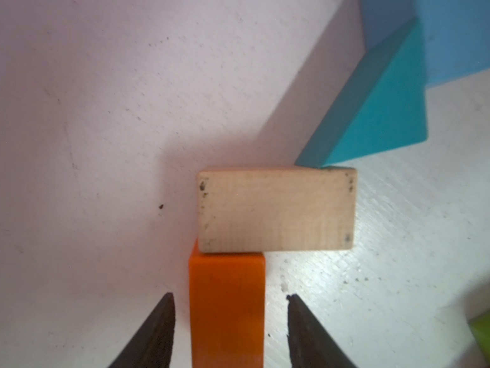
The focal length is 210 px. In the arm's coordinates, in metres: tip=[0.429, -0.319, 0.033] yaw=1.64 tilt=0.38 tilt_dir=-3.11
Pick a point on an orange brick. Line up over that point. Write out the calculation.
Orange brick: at (226, 327)
Where the gripper would land: (229, 305)
Offset right in the image ~ -0.001 m
Offset up in the image ~ -0.001 m
Image right, in the arm's axes = (cos(yaw), sin(yaw)) = (cos(1.64), sin(1.64)) = (-0.069, 0.998)
Image up, in the arm's axes = (-sin(yaw), cos(yaw)) = (-0.998, -0.069)
Move = offset right * image right + offset up * image up = -0.001 * (-0.069, 0.998) + (-0.001) * (-0.998, -0.069) = (0.001, -0.001) m
Goal = tip + move = (0.429, -0.319) + (0.001, -0.001) = (0.430, -0.320) m
Distance to move = sqrt(0.001**2 + (-0.001)**2) = 0.001 m
Lined up to begin with (within 0.02 m)? 0.001 < 0.02, so yes
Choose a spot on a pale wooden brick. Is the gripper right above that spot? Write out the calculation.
Pale wooden brick: at (276, 209)
Where the gripper would land: (229, 305)
Offset right in the image ~ 0.017 m
Offset up in the image ~ 0.044 m
Image right, in the arm's axes = (cos(yaw), sin(yaw)) = (cos(1.64), sin(1.64)) = (-0.069, 0.998)
Image up, in the arm's axes = (-sin(yaw), cos(yaw)) = (-0.998, -0.069)
Move = offset right * image right + offset up * image up = 0.017 * (-0.069, 0.998) + 0.044 * (-0.998, -0.069) = (-0.045, 0.014) m
Goal = tip + move = (0.429, -0.319) + (-0.045, 0.014) = (0.384, -0.305) m
Distance to move = sqrt((-0.045)**2 + 0.014**2) = 0.047 m
Lined up (within 0.02 m)? 0.047 >= 0.02, so no
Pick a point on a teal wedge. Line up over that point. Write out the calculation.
Teal wedge: at (383, 114)
Where the gripper would land: (229, 305)
Offset right in the image ~ 0.053 m
Offset up in the image ~ 0.074 m
Image right, in the arm's axes = (cos(yaw), sin(yaw)) = (cos(1.64), sin(1.64)) = (-0.069, 0.998)
Image up, in the arm's axes = (-sin(yaw), cos(yaw)) = (-0.998, -0.069)
Move = offset right * image right + offset up * image up = 0.053 * (-0.069, 0.998) + 0.074 * (-0.998, -0.069) = (-0.078, 0.048) m
Goal = tip + move = (0.429, -0.319) + (-0.078, 0.048) = (0.351, -0.271) m
Distance to move = sqrt((-0.078)**2 + 0.048**2) = 0.092 m
Lined up to begin with (within 0.02 m)? 0.092 >= 0.02, so no
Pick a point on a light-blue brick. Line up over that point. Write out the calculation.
Light-blue brick: at (462, 42)
Where the gripper would land: (229, 305)
Offset right in the image ~ 0.077 m
Offset up in the image ~ 0.097 m
Image right, in the arm's axes = (cos(yaw), sin(yaw)) = (cos(1.64), sin(1.64)) = (-0.069, 0.998)
Image up, in the arm's axes = (-sin(yaw), cos(yaw)) = (-0.998, -0.069)
Move = offset right * image right + offset up * image up = 0.077 * (-0.069, 0.998) + 0.097 * (-0.998, -0.069) = (-0.102, 0.070) m
Goal = tip + move = (0.429, -0.319) + (-0.102, 0.070) = (0.327, -0.249) m
Distance to move = sqrt((-0.102)**2 + 0.070**2) = 0.124 m
Lined up to begin with (within 0.02 m)? 0.124 >= 0.02, so no
